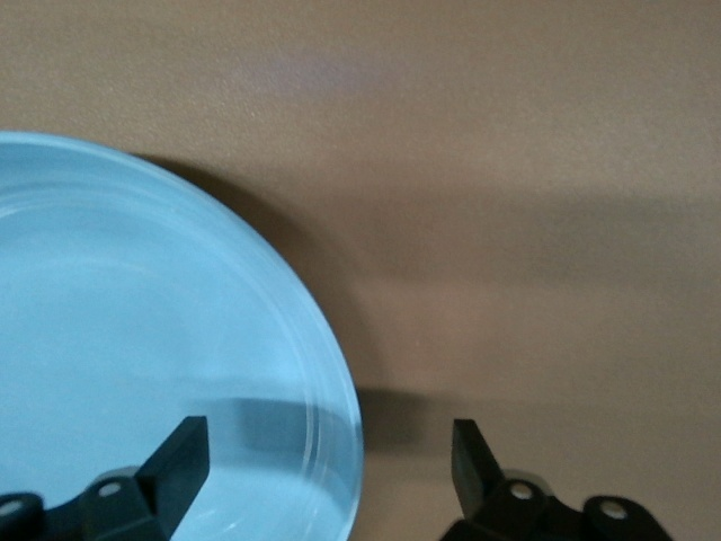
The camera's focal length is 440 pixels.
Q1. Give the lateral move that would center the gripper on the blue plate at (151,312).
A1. Left: 63 millimeters.

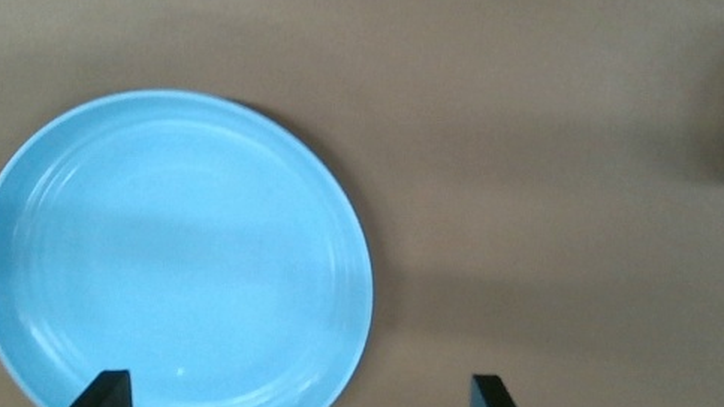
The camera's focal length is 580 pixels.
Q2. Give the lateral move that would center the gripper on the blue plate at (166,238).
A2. Left: 81 millimeters.

